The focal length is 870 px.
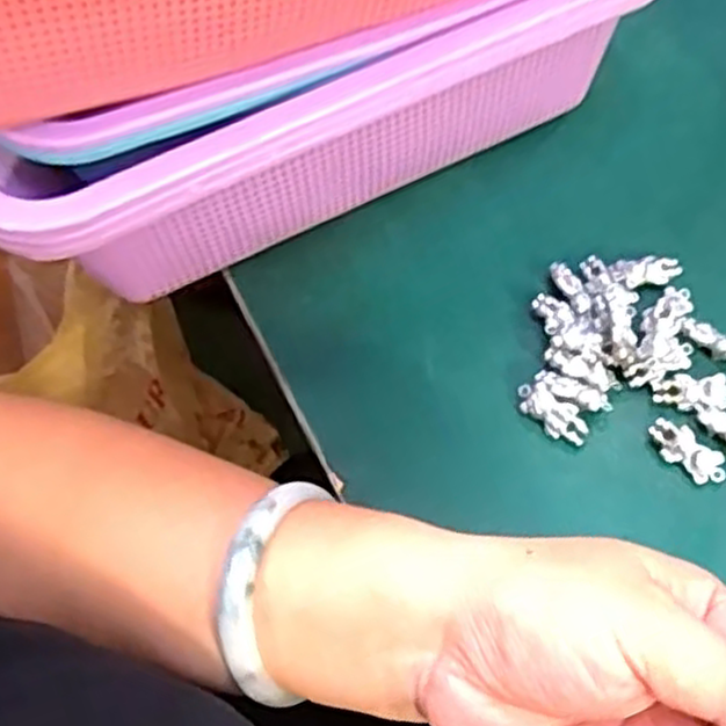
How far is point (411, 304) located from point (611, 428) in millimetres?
105

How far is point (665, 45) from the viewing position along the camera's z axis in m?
0.46

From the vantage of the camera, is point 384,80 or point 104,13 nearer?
point 104,13

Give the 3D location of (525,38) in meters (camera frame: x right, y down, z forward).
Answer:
(0.065, -0.125, 0.355)

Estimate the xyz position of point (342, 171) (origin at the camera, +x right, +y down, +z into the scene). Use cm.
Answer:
(-0.7, -7.8, 38.3)

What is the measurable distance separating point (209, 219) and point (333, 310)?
2.60 inches

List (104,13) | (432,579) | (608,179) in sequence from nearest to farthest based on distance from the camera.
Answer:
(432,579), (104,13), (608,179)

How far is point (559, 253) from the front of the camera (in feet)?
1.30

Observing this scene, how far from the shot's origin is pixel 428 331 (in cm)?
38.4

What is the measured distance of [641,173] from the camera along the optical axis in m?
0.42

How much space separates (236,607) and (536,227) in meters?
0.24

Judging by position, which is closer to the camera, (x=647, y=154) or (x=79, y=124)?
(x=79, y=124)

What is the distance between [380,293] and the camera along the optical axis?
39.7 centimetres

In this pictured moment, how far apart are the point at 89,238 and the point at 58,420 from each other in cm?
6.9

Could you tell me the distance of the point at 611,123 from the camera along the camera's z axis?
43.5 centimetres

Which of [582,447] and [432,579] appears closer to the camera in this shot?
[432,579]

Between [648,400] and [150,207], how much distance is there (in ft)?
0.67

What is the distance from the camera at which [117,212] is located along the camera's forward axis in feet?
1.07

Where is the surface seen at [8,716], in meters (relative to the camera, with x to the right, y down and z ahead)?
(-0.074, 0.074, 0.183)

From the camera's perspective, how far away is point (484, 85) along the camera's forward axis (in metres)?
0.37

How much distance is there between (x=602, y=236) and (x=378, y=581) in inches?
9.00

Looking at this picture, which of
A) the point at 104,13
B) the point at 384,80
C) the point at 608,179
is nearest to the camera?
the point at 104,13

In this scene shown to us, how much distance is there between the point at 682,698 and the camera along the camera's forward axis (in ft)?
0.65
